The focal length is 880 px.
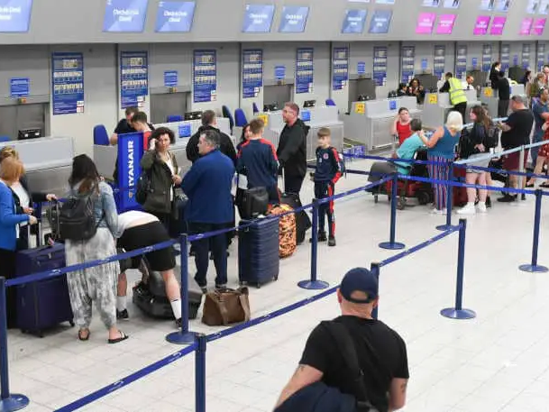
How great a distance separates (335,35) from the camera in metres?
17.0

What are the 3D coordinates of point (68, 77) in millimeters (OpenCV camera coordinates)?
(-3015, -1871, 12786)

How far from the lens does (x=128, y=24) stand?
40.2ft

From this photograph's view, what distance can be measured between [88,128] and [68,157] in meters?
2.31

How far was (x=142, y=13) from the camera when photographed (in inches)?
487

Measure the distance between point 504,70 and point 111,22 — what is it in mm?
18682

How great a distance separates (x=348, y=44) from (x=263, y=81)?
3264 mm

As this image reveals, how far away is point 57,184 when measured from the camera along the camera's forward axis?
1068 cm

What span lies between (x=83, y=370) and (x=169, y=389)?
0.71 metres

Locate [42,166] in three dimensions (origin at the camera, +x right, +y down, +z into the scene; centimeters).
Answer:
(-279, -48, 1052)

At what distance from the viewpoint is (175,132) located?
12489 millimetres

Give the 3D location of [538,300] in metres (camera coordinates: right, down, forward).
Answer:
(2.33, 0.84, 7.91)

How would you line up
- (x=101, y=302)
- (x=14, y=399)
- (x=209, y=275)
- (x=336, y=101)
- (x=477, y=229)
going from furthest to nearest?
1. (x=336, y=101)
2. (x=477, y=229)
3. (x=209, y=275)
4. (x=101, y=302)
5. (x=14, y=399)

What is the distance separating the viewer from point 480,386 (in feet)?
19.3

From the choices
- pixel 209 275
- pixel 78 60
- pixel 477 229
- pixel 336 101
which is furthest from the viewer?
pixel 336 101

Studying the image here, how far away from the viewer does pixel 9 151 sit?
23.0 feet

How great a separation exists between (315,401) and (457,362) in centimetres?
332

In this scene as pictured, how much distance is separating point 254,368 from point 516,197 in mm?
7630

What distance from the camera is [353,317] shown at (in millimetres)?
3433

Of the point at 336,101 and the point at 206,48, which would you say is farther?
the point at 336,101

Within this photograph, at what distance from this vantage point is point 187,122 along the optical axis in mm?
12754

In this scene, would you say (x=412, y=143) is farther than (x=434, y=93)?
No

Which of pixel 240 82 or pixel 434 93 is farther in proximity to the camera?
pixel 434 93
